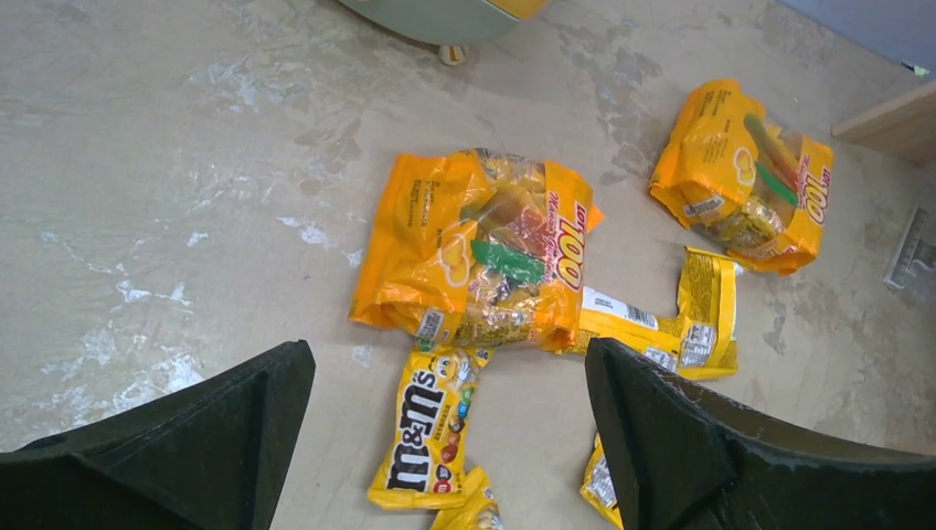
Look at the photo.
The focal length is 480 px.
What is the forward (approach-axis) distance from the jaw tips to the yellow packet at pixel 421,474 (inches)? Tell me briefly.

1.1 inches or so.

Give the horizontal offset in the image from the fingertips to the yellow packet at pixel 421,474. Give it in inches. Tell me briefly.

It comes to 1.1 inches left.

